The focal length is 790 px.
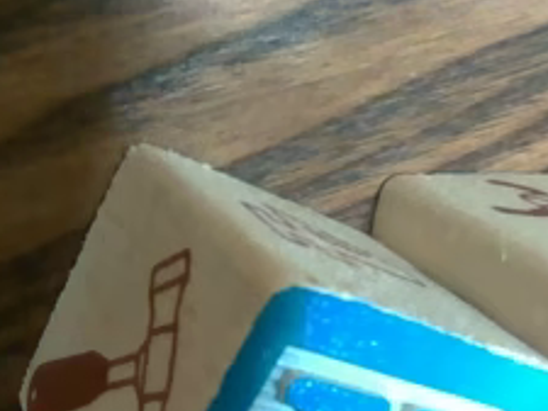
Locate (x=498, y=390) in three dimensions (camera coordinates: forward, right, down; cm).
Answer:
(5.8, 1.6, 1.3)

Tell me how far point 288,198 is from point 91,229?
2.1 cm

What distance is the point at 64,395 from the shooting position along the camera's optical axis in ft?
0.21

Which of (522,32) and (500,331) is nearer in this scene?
(500,331)

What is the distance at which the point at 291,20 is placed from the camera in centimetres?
7.5

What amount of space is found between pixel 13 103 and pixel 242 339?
0.104ft

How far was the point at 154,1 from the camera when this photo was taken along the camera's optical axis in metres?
0.07

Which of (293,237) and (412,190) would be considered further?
(412,190)

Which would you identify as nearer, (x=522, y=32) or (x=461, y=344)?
(x=461, y=344)

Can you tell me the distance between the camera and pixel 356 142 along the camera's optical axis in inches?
3.26

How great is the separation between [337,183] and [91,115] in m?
0.03

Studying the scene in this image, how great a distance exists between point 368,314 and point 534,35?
0.05 meters

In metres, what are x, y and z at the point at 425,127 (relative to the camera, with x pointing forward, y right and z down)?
(0.086, 0.015, -0.008)

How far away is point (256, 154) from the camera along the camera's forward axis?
0.08 metres

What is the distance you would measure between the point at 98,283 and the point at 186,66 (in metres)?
0.02

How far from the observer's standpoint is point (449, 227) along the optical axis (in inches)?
2.98

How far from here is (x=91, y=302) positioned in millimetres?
67

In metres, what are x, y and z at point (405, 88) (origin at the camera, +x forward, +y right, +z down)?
(0.083, 0.013, -0.011)

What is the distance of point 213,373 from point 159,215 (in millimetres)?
17

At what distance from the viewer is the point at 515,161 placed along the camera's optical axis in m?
0.09

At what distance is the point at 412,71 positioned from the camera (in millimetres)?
83
